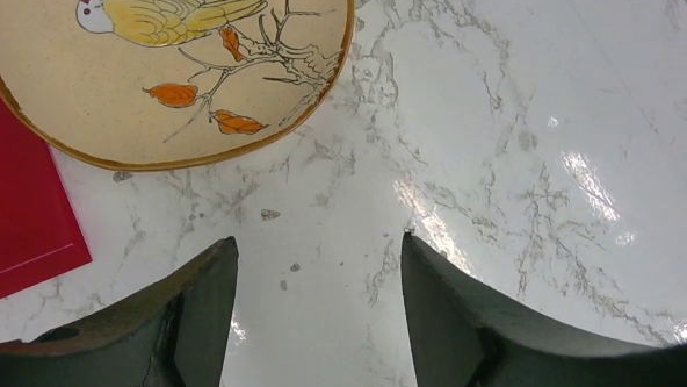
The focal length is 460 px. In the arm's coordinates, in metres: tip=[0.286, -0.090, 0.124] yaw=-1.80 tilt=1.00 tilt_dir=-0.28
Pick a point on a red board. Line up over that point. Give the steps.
Red board: pixel (12, 235)
Where the gripper would land: (304, 246)
Gap right in the picture ~ -0.158 m
Gap up in the picture ~ 0.006 m
Picture right, in the arm's axes = (cos(yaw), sin(yaw)) = (cos(-1.80), sin(-1.80)) = (-0.227, -0.974)
Picture up, in the arm's axes = (-sin(yaw), cos(yaw)) = (0.974, -0.227)
Move = gap right * picture right + gap up * picture up = -0.158 * (-0.227, -0.974) + 0.006 * (0.974, -0.227) = (0.042, 0.153) m
Goal = tip + move = (0.286, -0.090) + (0.042, 0.153) = (0.328, 0.063) m
Distance to move = sqrt(0.042**2 + 0.153**2) = 0.159 m
Lined up already (within 0.02 m)? 0.159 >= 0.02, so no
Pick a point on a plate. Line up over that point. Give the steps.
Plate: pixel (170, 38)
Where the gripper would land: (304, 246)
Gap right in the picture ~ -0.076 m
Gap up in the picture ~ 0.116 m
Picture right, in the arm's axes = (cos(yaw), sin(yaw)) = (cos(-1.80), sin(-1.80)) = (-0.227, -0.974)
Picture up, in the arm's axes = (-sin(yaw), cos(yaw)) = (0.974, -0.227)
Move = gap right * picture right + gap up * picture up = -0.076 * (-0.227, -0.974) + 0.116 * (0.974, -0.227) = (0.130, 0.048) m
Goal = tip + move = (0.286, -0.090) + (0.130, 0.048) = (0.416, -0.042) m
Distance to move = sqrt(0.130**2 + 0.048**2) = 0.139 m
Lined up already (within 0.02 m)? 0.139 >= 0.02, so no
